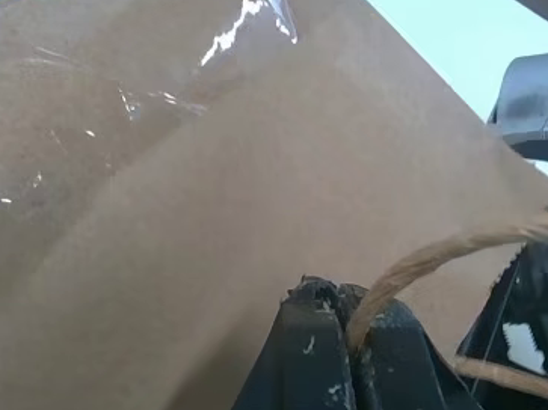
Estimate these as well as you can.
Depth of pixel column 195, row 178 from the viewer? 5 inches
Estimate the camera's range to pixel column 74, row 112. 4 inches
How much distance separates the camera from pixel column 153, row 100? 5 inches
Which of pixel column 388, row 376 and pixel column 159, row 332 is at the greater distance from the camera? Pixel column 159, row 332
